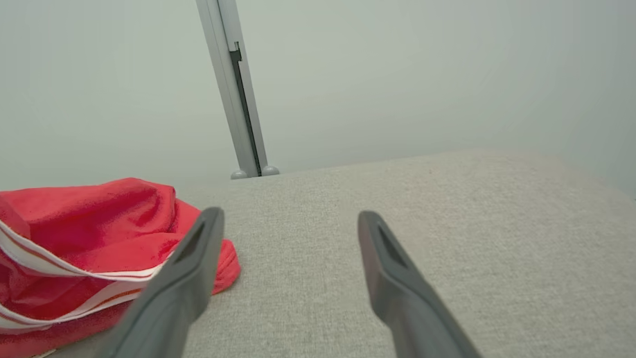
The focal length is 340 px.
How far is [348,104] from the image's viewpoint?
0.680 meters

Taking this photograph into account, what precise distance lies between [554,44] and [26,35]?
3.152 feet

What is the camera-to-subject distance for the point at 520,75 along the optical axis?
655 millimetres

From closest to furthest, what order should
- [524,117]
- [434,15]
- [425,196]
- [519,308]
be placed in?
1. [519,308]
2. [425,196]
3. [434,15]
4. [524,117]

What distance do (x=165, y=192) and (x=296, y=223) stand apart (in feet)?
0.410

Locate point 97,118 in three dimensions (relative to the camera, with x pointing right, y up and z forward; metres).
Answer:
(-0.454, 0.126, 0.674)

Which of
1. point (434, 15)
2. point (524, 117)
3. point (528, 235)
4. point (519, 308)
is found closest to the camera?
point (519, 308)

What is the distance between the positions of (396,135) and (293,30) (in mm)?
283

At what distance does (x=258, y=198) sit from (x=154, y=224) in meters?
0.130

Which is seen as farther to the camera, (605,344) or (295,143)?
(295,143)

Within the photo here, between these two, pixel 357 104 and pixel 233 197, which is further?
pixel 357 104

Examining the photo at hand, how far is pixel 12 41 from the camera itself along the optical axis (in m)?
0.603

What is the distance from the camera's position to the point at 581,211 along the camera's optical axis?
12.05 inches

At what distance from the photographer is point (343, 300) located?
23.5 cm

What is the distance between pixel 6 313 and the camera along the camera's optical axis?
0.171 meters

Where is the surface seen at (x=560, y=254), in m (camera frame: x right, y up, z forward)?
(0.181, -0.056, 0.259)

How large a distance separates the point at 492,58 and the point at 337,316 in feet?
1.970

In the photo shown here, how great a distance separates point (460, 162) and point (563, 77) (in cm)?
40.5

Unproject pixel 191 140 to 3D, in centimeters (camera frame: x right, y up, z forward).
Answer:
(-26.5, 8.1, 70.2)

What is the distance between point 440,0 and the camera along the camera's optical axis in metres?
0.599

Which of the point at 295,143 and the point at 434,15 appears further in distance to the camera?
the point at 295,143

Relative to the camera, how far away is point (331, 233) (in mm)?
304

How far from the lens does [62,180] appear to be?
2.413ft
